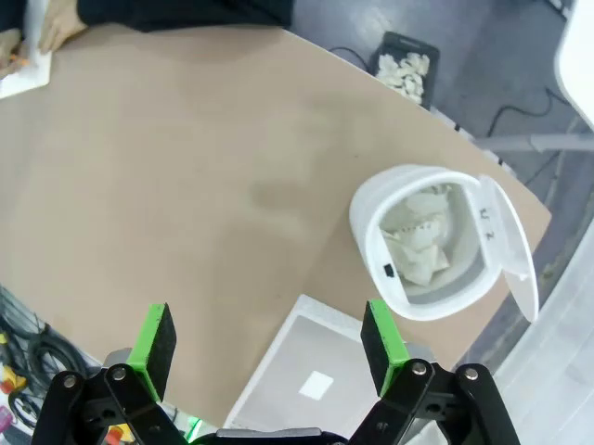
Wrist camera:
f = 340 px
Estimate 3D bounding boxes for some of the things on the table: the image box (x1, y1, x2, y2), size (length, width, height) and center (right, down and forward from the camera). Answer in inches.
- white trash can: [350, 165, 539, 322]; [5.5, 4.9, 9.1]; [4.9, 0.8, 11.8] in

